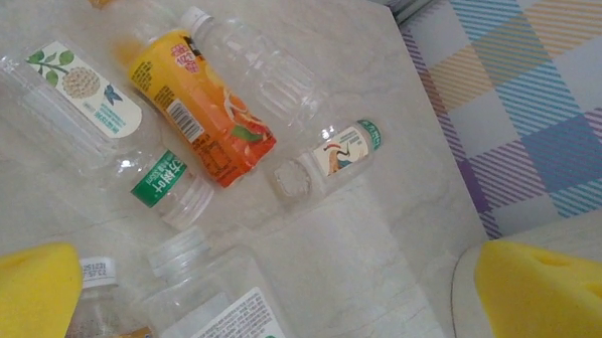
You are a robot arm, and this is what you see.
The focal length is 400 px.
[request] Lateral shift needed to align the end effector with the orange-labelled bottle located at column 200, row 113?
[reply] 2.3 in to the left
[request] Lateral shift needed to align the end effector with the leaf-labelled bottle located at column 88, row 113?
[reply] 4.6 in to the left
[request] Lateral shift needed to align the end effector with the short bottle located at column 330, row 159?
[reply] 2.0 in to the right
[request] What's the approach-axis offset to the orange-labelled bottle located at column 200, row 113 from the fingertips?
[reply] 8.1 in
